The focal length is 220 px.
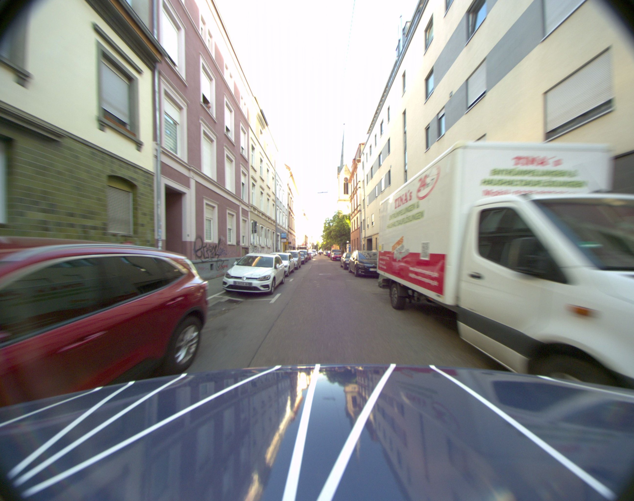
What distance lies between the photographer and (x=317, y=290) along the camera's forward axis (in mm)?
9320

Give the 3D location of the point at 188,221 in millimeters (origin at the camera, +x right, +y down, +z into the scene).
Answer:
(-5598, -1381, 9603)

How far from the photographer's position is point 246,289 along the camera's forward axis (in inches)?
292

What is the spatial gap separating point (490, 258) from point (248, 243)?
54.2 feet

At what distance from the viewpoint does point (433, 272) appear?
365 cm

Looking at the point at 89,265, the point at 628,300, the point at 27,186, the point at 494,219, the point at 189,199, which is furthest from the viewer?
the point at 189,199

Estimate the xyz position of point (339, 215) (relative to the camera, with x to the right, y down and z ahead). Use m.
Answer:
(5.56, -9.98, 59.36)

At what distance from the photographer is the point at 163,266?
9.60 ft

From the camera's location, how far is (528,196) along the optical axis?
3058 mm

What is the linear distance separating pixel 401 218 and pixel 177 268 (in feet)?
15.2

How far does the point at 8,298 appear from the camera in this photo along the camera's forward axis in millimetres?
1362

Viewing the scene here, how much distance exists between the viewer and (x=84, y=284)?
6.12 ft

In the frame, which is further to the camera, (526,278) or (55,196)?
(55,196)

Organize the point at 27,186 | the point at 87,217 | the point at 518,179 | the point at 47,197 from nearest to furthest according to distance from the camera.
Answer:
the point at 518,179
the point at 27,186
the point at 47,197
the point at 87,217

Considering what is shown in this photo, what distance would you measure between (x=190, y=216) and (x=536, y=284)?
1091cm

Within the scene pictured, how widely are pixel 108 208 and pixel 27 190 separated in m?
1.91

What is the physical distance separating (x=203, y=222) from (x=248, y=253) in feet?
23.0

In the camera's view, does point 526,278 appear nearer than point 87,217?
Yes

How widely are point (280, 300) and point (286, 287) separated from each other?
9.17 feet

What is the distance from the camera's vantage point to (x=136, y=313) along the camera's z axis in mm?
2236

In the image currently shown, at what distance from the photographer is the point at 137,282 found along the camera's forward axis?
7.77 ft

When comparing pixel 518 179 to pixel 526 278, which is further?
pixel 518 179

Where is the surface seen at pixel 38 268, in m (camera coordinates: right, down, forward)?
(-2.11, 0.11, 1.68)
